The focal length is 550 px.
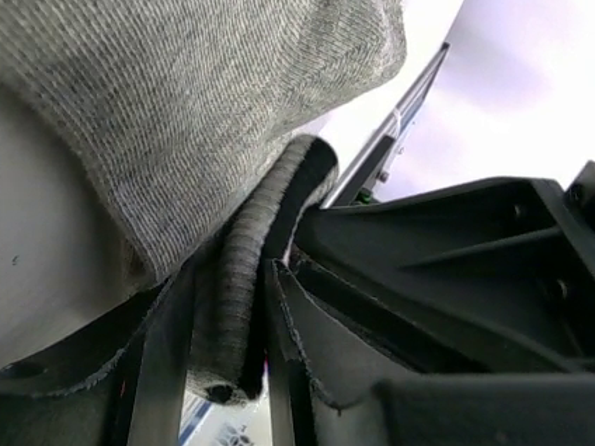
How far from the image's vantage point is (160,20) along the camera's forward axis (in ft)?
0.280

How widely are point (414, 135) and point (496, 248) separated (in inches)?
21.78

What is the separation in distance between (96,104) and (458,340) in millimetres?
111

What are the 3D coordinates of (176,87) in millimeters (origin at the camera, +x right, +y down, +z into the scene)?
(-22, -25, 99)

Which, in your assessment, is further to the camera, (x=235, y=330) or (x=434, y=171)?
(x=434, y=171)

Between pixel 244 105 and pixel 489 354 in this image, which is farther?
pixel 489 354

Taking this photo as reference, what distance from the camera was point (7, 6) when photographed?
5.8 centimetres

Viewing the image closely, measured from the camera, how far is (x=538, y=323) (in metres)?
0.156

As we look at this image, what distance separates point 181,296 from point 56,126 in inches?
2.43

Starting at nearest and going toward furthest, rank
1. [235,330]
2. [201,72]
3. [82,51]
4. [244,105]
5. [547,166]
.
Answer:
[82,51], [201,72], [244,105], [235,330], [547,166]

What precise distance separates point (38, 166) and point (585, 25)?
581 millimetres

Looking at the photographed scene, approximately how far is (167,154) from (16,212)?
0.036 meters

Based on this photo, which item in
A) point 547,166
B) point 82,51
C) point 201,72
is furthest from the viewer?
point 547,166

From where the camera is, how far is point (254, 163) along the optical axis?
147 millimetres

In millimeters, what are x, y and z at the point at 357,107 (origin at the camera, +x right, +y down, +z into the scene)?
(32, -63, 302)

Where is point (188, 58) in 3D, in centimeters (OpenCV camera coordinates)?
(-2.0, -3.0, 9.8)

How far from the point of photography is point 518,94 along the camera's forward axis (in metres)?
0.607

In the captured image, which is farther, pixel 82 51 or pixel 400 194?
pixel 400 194

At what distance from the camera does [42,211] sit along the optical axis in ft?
0.279

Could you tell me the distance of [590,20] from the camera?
20.90 inches

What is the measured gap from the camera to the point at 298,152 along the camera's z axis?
6.80 inches

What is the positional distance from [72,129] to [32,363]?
0.035 meters

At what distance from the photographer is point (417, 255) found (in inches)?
6.53
